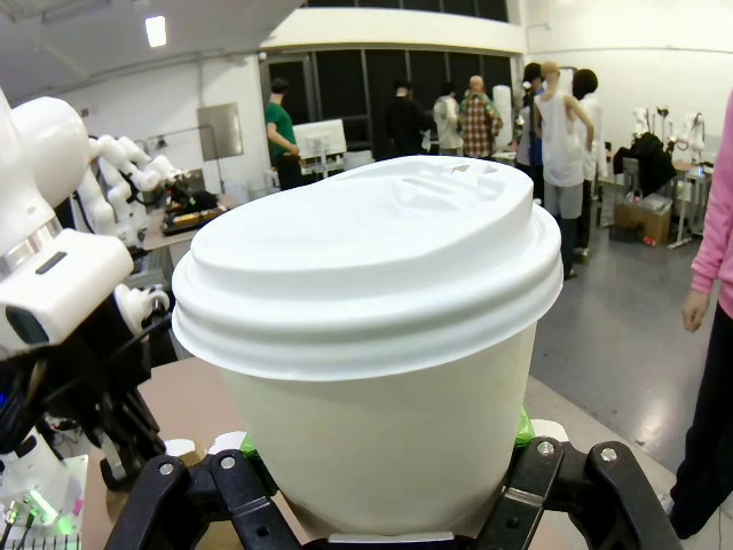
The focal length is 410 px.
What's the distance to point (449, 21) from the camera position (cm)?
about 620.0 cm
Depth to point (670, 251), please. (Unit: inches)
about 134.3 in
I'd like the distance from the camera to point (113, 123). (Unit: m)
about 4.950 m
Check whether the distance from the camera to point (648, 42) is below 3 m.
no
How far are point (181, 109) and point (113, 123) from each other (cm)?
about 104.7 cm
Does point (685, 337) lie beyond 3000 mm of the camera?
no
